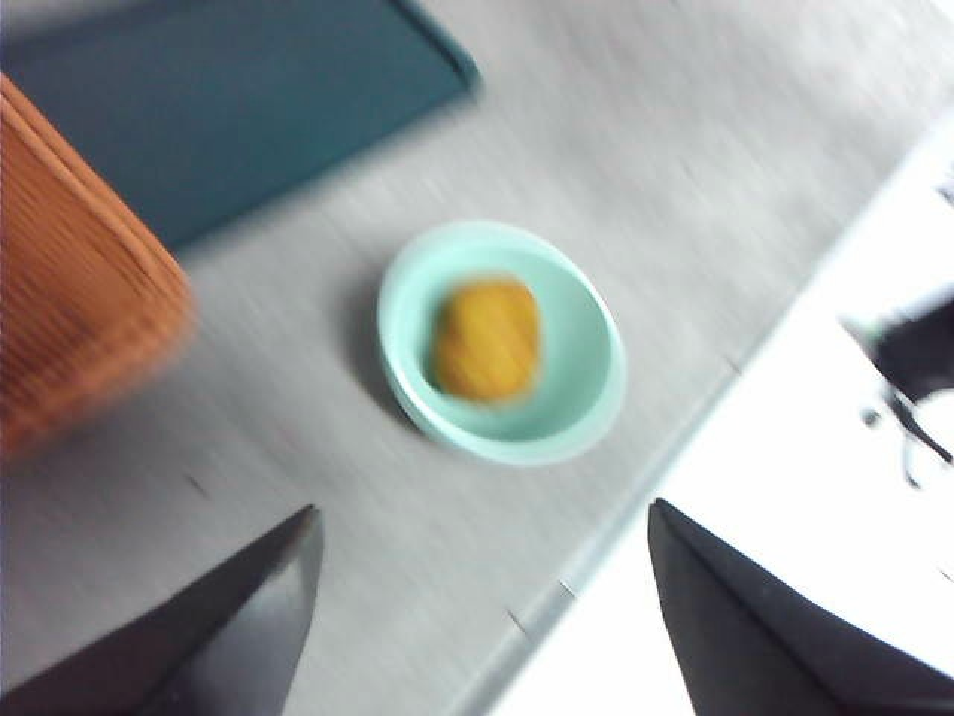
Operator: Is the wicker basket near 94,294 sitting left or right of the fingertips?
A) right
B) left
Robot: B
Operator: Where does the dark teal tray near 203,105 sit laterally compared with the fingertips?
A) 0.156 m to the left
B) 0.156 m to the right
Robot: A
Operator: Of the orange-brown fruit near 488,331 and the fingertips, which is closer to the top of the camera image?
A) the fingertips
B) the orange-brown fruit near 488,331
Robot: B
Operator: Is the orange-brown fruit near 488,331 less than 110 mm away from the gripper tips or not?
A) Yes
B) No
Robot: B
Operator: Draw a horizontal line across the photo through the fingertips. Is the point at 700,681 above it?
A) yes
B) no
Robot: B
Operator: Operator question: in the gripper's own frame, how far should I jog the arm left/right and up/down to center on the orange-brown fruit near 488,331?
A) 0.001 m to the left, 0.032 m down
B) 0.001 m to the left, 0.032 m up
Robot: A
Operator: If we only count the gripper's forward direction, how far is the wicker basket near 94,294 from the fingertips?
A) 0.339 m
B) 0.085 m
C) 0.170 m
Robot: C
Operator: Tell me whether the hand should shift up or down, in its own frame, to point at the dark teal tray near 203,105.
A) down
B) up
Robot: B
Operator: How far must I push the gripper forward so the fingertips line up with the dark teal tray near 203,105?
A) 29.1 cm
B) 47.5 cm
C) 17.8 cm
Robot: A
